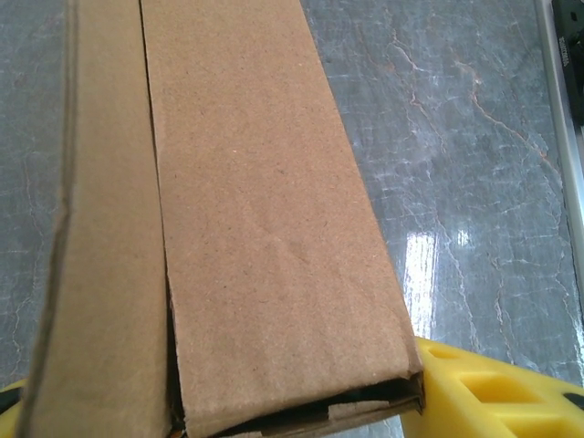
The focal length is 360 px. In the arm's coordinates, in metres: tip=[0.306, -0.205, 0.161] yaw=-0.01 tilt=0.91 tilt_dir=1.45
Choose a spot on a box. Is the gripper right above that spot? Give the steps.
Box: pixel (265, 229)
Going straight down, the gripper lands at: (292, 352)
Error right in the image ≈ -0.009 m
Error up in the image ≈ 0.024 m
Image right, in the arm's axes = (cos(yaw), sin(yaw)) = (cos(-0.01), sin(-0.01)) = (1.000, -0.010)
Image up, in the arm's axes = (-sin(yaw), cos(yaw)) = (0.010, 1.000)
Move = error right × image right + error up × image up = -0.009 × (1.000, -0.010) + 0.024 × (0.010, 1.000) = (-0.009, 0.024) m
New position = tip + move = (0.306, -0.205) + (-0.009, 0.024) = (0.297, -0.181) m
Length of the move = √((-0.009)² + 0.024²) = 0.026 m
Lined up (within 0.02 m)? 0.026 ≥ 0.02, so no
